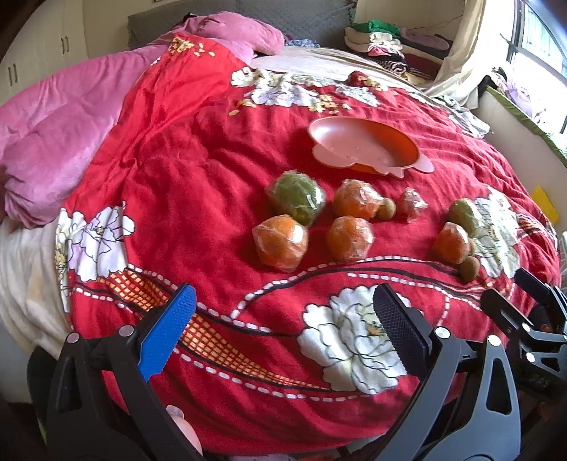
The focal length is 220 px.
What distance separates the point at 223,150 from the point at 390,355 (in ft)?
0.902

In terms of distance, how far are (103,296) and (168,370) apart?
0.087m

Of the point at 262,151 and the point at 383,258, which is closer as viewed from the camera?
the point at 383,258

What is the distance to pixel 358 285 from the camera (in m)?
0.158

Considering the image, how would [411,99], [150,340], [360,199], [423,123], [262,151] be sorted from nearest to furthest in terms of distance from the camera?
[150,340]
[360,199]
[262,151]
[423,123]
[411,99]

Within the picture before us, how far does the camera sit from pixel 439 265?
0.555 ft

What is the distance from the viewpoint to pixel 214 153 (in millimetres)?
256

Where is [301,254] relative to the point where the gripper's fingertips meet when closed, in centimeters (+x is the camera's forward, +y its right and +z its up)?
(2.5, 1.3, 1.5)

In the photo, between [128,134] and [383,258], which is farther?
[128,134]

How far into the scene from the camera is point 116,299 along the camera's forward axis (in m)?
0.134

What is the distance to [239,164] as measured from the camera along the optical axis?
235 mm

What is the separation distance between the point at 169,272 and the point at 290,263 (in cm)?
9.4

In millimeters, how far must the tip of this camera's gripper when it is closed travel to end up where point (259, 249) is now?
35

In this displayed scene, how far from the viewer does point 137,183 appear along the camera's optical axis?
0.211 meters

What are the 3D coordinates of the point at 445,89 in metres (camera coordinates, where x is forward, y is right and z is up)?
(1.053, 1.226, 1.038)

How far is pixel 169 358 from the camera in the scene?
118 millimetres

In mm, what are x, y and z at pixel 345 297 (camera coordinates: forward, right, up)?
(152, 46, -52)

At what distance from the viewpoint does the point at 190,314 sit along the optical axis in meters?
0.103

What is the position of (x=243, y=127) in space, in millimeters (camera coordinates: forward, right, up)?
(277, -55, 138)

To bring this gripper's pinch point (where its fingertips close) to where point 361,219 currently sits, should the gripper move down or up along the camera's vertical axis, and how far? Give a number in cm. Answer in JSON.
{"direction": "up", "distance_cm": 4.1}

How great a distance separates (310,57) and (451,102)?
122.5 cm

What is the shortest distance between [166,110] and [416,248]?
41.8 cm

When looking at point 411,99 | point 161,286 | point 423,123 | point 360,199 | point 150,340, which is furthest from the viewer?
point 411,99

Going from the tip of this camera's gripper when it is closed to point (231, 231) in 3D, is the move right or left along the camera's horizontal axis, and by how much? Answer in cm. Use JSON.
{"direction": "left", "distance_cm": 4.3}

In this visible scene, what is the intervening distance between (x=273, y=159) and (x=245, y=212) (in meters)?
0.083

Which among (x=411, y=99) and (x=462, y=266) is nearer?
(x=462, y=266)

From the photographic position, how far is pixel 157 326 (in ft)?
0.227
